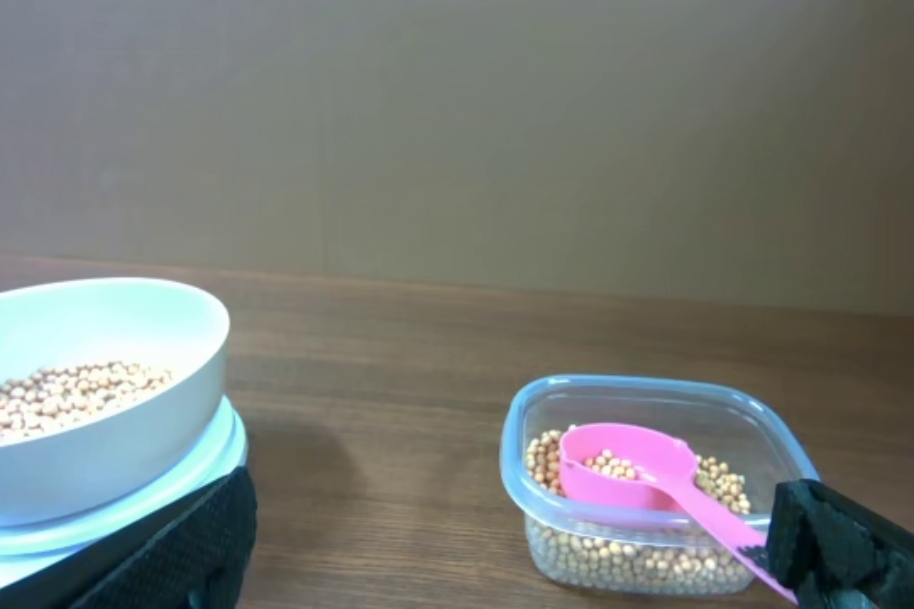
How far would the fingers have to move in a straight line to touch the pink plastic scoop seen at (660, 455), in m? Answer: Approximately 0.243 m.
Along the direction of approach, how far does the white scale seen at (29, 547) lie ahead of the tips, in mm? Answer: Roughly 101 mm.
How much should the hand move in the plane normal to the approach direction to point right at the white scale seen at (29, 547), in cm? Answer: It's 21.8 cm left and 12.7 cm down in the gripper's frame.
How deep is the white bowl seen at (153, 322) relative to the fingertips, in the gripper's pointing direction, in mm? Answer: About 245 mm along the axis.
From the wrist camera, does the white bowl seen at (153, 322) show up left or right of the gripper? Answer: That's left.
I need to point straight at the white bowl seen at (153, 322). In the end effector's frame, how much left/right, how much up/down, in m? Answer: The alignment correction needed for the white bowl seen at (153, 322) in gripper coordinates is 0.243 m left and 0.088 m down.
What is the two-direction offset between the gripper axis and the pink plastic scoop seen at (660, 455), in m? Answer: Shift 0.079 m right and 0.141 m down.
